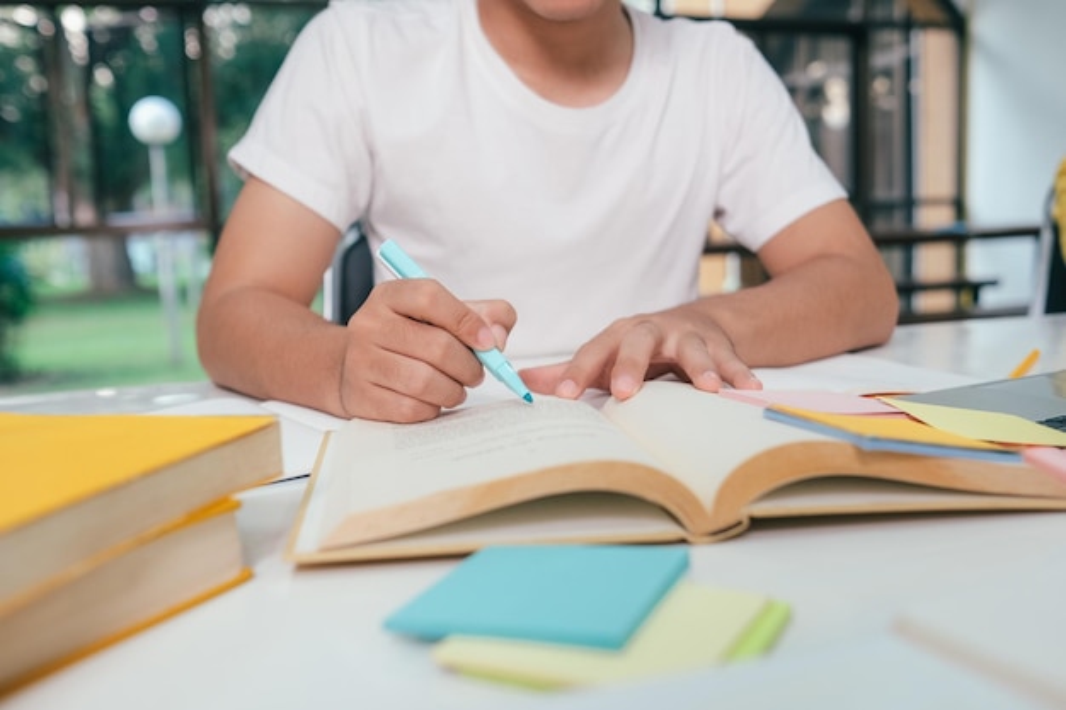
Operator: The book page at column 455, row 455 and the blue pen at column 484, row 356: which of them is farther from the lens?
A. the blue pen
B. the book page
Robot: A
